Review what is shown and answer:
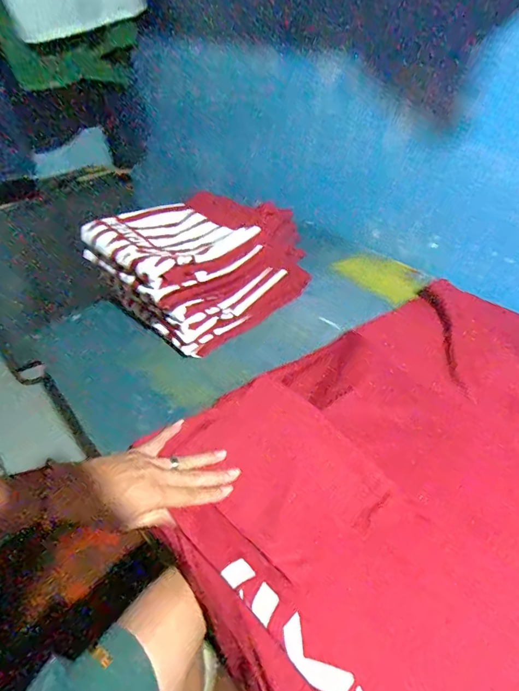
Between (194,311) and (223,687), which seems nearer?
(194,311)

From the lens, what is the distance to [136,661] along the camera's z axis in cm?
54.2

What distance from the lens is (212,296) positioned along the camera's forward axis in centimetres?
65.7

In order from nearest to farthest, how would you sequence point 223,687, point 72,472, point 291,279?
point 72,472 → point 291,279 → point 223,687

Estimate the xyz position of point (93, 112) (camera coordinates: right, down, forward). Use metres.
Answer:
(-0.209, -0.292, 0.529)

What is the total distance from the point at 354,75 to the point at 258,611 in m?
0.79

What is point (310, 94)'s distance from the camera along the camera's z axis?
2.366ft

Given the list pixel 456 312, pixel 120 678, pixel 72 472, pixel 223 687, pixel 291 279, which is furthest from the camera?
pixel 223 687

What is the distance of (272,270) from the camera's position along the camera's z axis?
72.5 centimetres

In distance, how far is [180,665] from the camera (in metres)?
0.56

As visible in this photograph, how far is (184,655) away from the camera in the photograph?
57.1cm

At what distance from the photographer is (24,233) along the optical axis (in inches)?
21.32

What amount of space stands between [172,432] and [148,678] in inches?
12.41

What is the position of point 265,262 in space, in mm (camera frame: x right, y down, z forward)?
(10, -140, 707)

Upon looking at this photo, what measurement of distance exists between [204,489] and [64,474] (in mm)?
153

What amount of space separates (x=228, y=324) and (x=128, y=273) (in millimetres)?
177

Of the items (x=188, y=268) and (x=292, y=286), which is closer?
(x=188, y=268)

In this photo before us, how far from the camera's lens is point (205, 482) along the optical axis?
0.49 meters

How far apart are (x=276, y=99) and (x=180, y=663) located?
2.890 ft

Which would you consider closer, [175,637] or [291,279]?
[175,637]

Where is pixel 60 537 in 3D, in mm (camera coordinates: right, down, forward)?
(-198, 191, 419)

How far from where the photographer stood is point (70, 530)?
42.3cm

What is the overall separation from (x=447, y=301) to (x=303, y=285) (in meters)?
0.25
